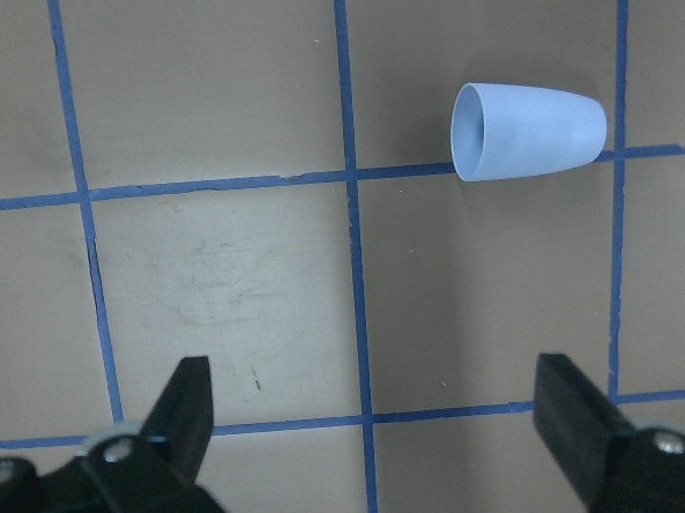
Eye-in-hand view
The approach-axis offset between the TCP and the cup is 26.5 centimeters.
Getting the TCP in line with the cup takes 11.4 centimeters to the right and 6.3 centimeters up.
